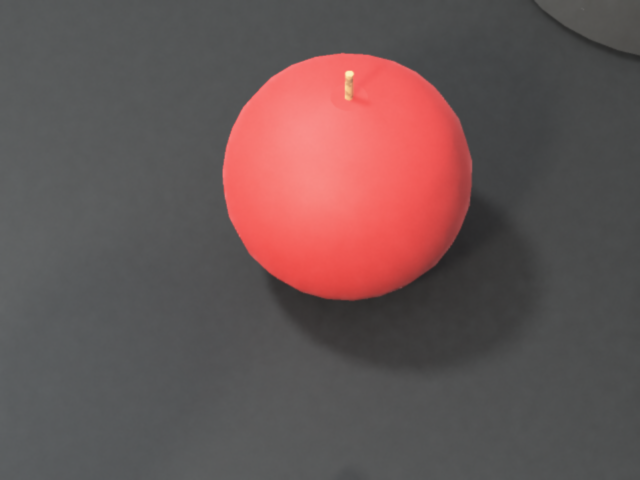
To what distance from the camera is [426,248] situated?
523mm

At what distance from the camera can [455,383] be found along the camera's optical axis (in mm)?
539

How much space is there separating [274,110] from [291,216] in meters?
0.034

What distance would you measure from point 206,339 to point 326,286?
0.048m

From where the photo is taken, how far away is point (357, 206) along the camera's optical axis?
1.661 ft

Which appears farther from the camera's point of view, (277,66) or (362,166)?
(277,66)

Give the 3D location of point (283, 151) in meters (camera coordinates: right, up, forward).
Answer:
(-0.011, 0.027, 0.512)

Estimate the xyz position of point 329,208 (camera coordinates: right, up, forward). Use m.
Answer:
(0.003, 0.009, 0.507)

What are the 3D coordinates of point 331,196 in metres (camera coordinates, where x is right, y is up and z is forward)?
(0.003, 0.013, 0.506)

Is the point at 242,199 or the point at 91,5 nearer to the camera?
the point at 242,199

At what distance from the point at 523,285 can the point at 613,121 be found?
0.083 m

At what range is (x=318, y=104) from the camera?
1.691 ft

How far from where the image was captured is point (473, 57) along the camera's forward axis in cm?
63.0

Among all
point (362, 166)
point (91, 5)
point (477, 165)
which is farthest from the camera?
point (91, 5)

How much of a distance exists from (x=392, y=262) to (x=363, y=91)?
5.3 centimetres

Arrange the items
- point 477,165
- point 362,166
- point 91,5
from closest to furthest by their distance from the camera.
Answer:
1. point 362,166
2. point 477,165
3. point 91,5

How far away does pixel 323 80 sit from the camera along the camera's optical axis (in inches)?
20.56

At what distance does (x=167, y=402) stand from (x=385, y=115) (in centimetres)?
11.4

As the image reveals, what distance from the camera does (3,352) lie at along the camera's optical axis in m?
0.546

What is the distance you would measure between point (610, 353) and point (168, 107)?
0.602 feet

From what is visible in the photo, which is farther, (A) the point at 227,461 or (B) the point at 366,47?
(B) the point at 366,47

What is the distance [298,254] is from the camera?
518mm

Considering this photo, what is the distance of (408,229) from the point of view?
1.685ft
